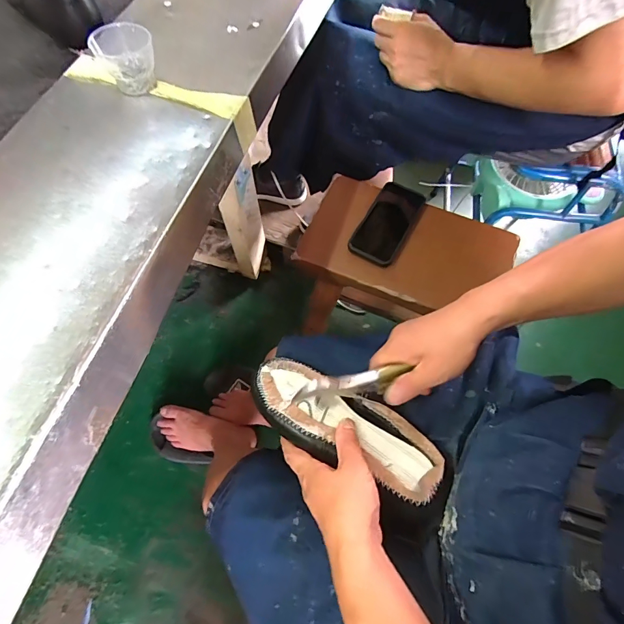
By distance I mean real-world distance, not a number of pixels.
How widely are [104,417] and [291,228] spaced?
2.636 feet

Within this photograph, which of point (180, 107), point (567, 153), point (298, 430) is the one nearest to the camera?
point (298, 430)

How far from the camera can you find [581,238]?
0.377 metres

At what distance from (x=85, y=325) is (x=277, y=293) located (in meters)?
0.816

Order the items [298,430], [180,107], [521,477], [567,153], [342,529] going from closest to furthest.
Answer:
1. [521,477]
2. [342,529]
3. [298,430]
4. [180,107]
5. [567,153]

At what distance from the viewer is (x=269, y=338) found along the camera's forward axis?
1129mm

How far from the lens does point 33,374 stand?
0.326 metres

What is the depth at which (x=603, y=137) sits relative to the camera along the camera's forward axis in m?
0.560

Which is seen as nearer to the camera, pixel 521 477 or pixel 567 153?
pixel 521 477

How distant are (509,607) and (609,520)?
0.102m

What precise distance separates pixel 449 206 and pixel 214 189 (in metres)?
0.817

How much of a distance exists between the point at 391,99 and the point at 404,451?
0.544m

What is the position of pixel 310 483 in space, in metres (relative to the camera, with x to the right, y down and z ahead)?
(-0.001, 0.168, 0.375)

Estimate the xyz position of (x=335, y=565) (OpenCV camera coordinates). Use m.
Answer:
(0.020, 0.210, 0.316)

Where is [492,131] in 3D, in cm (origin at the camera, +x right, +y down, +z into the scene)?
(28.5, -28.5, 58.8)

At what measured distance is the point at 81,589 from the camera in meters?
0.811

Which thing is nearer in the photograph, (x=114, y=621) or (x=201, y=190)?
(x=201, y=190)

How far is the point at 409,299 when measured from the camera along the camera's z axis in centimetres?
59.7

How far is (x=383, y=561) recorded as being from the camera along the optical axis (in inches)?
12.70

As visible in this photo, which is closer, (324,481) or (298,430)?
(324,481)

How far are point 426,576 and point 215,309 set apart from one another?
0.857m

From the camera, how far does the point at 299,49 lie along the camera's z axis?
21.54 inches

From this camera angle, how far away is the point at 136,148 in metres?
0.422
